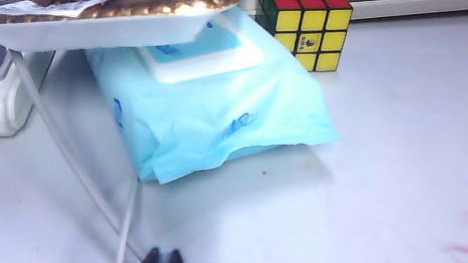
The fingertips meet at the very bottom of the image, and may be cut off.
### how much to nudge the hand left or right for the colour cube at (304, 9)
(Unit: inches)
That's 3 in right.

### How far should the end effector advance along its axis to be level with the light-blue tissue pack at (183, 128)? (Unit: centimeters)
I'd say 13 cm.

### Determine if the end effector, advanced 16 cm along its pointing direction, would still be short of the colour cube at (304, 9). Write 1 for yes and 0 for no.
1

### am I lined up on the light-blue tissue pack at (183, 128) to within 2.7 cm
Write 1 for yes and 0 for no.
0

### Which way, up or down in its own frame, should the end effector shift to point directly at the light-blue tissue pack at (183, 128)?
You'd move down.

